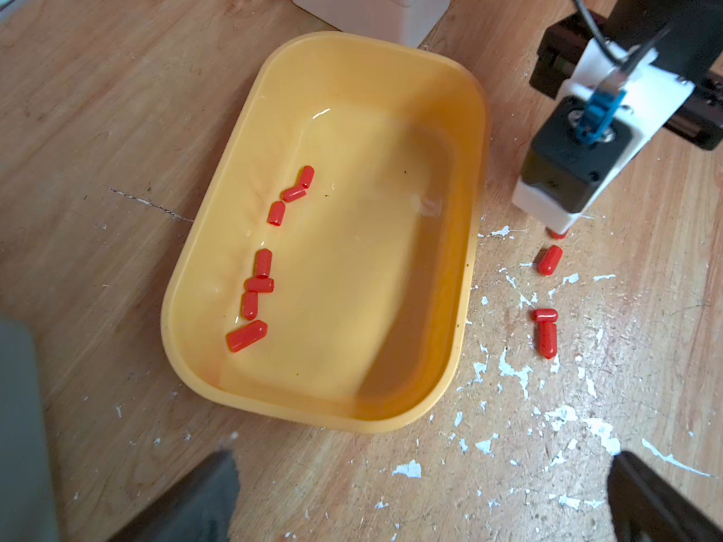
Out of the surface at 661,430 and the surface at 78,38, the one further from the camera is the surface at 78,38.
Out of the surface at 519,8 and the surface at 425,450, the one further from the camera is the surface at 519,8.
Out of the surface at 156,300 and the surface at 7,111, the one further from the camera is the surface at 7,111.
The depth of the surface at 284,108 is 11.9 in.
